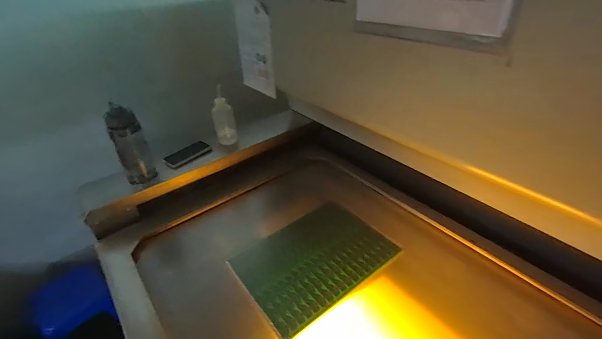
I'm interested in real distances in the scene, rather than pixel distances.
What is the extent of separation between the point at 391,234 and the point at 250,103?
0.80 m

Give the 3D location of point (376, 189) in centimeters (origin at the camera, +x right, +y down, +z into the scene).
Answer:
(27.2, 7.2, 112.6)

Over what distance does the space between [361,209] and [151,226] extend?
699 millimetres

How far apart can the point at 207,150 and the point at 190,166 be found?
86 millimetres

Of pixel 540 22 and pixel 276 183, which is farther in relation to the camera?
pixel 276 183

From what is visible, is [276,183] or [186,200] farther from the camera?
[276,183]

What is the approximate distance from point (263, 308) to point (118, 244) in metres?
0.46

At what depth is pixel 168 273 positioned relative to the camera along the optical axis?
925 millimetres

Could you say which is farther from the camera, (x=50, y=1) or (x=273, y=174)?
(x=273, y=174)

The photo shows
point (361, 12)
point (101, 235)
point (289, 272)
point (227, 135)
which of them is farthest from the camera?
point (227, 135)

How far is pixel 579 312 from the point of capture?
741 millimetres

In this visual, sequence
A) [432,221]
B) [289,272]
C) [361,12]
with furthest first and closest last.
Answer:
[432,221], [289,272], [361,12]

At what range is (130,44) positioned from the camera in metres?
1.13

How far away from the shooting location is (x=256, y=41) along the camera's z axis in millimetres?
1021

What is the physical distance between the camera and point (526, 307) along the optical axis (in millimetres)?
826

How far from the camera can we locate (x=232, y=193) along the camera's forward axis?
1.09m

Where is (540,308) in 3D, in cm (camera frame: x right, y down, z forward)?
(61.4, 35.7, 80.3)

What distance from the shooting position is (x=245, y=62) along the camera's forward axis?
110.3 cm

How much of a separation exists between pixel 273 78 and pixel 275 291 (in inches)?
25.30

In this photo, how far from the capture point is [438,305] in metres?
0.95

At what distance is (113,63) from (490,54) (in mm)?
1170

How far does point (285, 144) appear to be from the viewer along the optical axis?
1168 mm

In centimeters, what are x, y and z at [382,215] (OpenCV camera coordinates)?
(28.7, 16.2, 110.4)
